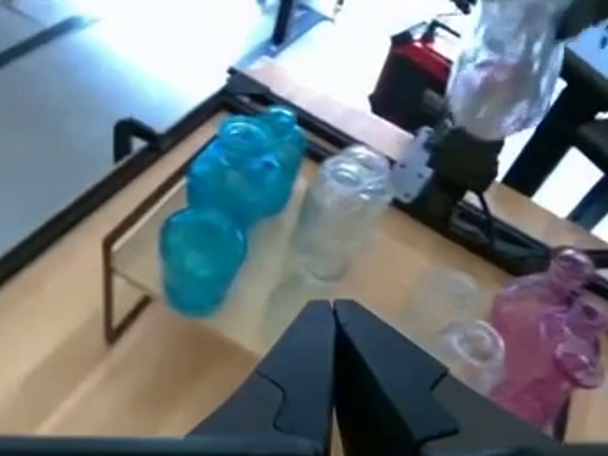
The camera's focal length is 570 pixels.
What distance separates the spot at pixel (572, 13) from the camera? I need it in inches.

~10 inches

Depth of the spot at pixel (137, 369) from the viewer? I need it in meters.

~0.59 meters

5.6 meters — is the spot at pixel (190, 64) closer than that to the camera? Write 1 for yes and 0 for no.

1

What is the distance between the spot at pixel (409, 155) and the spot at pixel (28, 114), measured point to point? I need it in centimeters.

~150 centimeters

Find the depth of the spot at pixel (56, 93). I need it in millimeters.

~1967 millimeters

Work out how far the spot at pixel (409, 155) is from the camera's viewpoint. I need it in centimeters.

~89 centimeters

